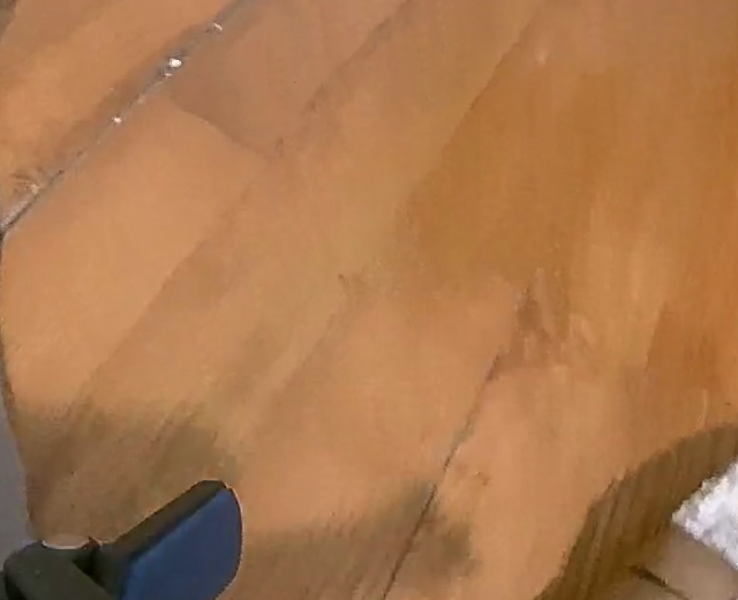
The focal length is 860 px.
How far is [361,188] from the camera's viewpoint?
0.404 metres

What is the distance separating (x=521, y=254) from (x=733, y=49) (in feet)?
0.972

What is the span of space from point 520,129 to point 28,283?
267mm

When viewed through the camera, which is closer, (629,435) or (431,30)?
(629,435)

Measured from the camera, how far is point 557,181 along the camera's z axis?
0.444 metres

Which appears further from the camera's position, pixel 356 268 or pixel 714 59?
pixel 714 59

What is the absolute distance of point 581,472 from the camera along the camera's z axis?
0.358 metres

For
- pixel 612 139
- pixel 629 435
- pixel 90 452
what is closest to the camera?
pixel 90 452

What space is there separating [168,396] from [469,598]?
13.9cm

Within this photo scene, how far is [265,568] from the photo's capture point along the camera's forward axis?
303 millimetres

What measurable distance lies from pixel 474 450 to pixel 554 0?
12.75 inches

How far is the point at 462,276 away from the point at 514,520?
4.60 inches

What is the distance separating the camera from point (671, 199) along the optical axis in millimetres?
463

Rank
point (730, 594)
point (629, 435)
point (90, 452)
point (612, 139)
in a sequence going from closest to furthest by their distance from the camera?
1. point (730, 594)
2. point (90, 452)
3. point (629, 435)
4. point (612, 139)

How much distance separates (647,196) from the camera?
0.458 meters

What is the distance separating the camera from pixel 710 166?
19.25 inches

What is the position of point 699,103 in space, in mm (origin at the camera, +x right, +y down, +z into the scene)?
(213, -129, 520)

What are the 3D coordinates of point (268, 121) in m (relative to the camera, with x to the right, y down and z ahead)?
(-0.050, -0.086, 0.409)

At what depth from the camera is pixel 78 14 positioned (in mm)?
410

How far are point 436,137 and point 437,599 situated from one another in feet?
0.759

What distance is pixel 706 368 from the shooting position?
40.7 cm

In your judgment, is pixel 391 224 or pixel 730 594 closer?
pixel 730 594

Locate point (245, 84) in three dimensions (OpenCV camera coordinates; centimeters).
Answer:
(-6.3, -10.6, 41.7)
